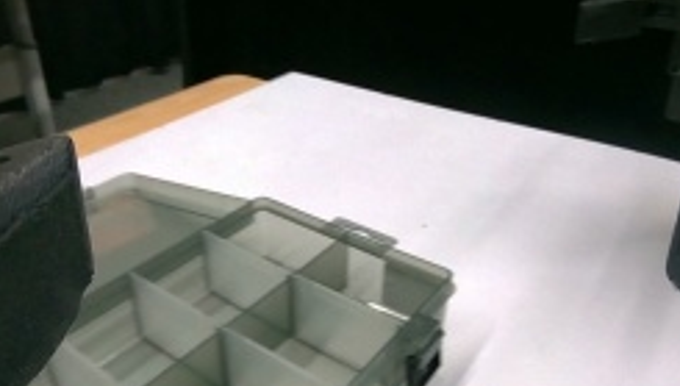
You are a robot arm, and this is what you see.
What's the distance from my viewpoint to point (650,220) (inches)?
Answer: 17.1 in.
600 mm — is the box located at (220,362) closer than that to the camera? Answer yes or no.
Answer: Yes.
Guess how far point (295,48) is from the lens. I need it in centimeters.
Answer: 139.5 cm.
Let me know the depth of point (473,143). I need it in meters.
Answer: 0.550 m.
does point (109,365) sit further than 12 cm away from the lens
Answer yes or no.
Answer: Yes.
